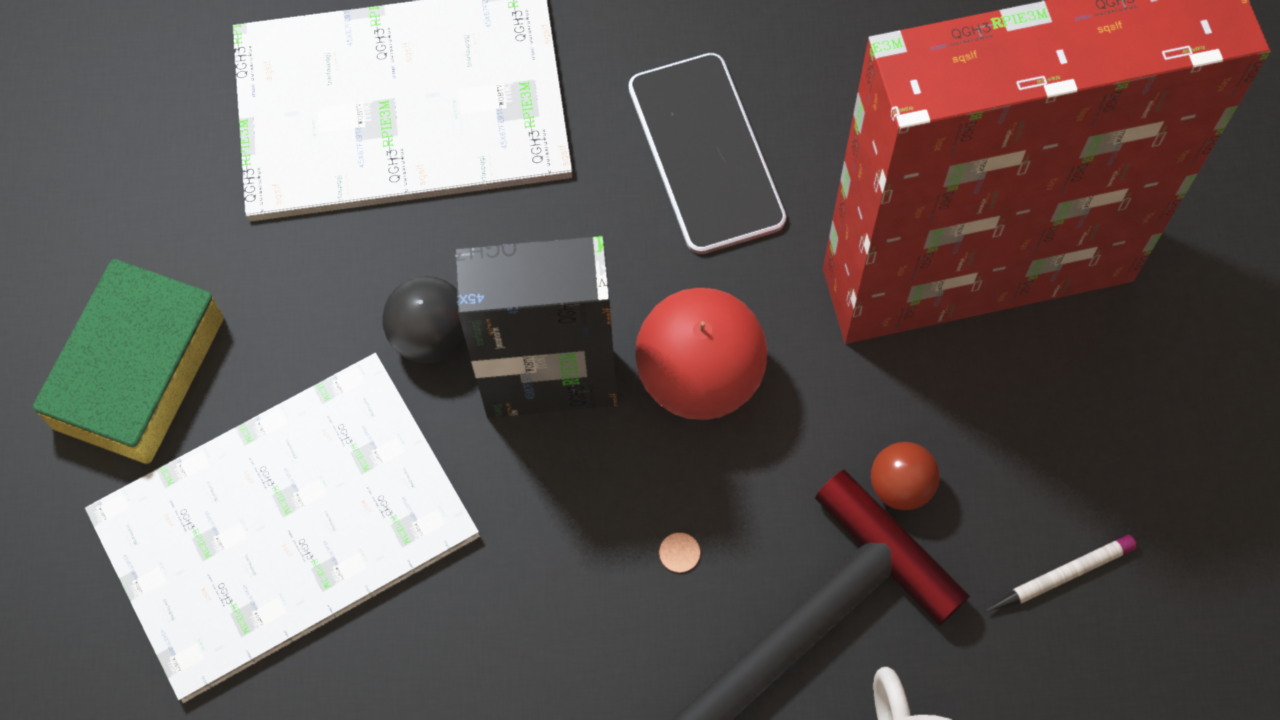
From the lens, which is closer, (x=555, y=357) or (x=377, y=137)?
(x=555, y=357)

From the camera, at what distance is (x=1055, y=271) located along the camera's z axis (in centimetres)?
112.0

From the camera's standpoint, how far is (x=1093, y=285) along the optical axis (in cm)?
115.8

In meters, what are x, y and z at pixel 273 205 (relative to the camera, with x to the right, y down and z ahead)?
(-0.250, -0.105, 1.188)

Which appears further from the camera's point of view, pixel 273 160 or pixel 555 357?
pixel 273 160

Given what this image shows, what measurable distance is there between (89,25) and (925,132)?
0.663 m

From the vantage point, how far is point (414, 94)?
4.001 ft

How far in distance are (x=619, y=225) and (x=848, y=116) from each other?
0.593 ft

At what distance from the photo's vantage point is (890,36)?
0.909 m

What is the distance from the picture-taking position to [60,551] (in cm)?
110.9

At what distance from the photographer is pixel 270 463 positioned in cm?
111.7

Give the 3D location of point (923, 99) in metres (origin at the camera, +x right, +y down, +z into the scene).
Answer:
(0.146, -0.134, 0.895)

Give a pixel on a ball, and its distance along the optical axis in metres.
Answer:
(423, 320), 1.106 metres

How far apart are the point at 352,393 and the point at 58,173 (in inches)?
10.85

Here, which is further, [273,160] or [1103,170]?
[273,160]

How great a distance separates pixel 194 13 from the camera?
4.131 feet

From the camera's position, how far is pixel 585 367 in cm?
107.3

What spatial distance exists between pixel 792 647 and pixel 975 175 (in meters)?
0.306
